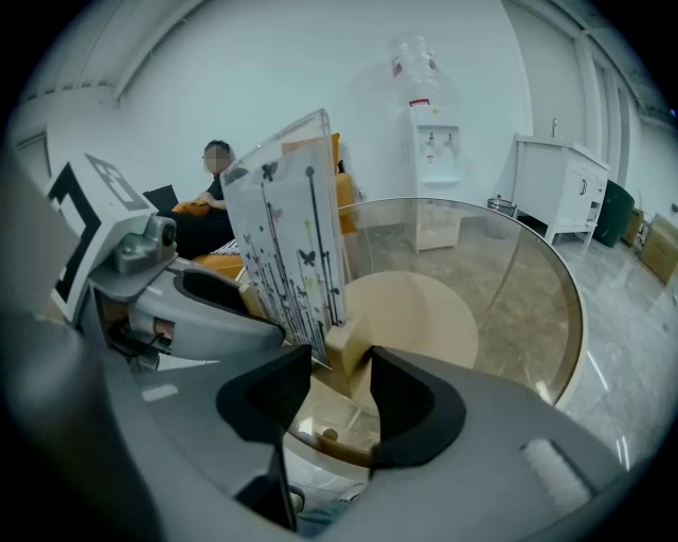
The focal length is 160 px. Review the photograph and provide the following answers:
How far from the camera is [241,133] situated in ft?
2.811

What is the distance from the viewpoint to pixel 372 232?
538 millimetres

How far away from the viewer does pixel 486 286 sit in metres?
0.305

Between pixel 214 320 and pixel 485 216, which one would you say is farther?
pixel 485 216

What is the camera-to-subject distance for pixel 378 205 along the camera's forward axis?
1.656 feet

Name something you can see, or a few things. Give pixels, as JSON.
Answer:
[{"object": "round glass bench", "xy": [509, 276]}]

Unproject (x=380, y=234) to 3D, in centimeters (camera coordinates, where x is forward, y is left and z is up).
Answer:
(53.8, -14.0, 11.6)

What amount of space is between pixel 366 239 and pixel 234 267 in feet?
2.000

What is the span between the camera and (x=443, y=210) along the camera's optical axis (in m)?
0.407

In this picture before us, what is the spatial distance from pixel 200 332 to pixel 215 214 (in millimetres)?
1046

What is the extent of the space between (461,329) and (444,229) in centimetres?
28.5

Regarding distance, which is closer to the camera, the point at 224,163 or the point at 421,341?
the point at 421,341

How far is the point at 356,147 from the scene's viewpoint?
88.9 centimetres

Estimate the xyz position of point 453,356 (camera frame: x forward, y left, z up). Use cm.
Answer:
(28.7, -25.4, -19.9)

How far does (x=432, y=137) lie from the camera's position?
0.587 meters

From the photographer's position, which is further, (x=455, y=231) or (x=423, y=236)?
(x=423, y=236)

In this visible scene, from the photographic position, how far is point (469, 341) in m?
0.297

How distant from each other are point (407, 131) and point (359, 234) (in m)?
0.658
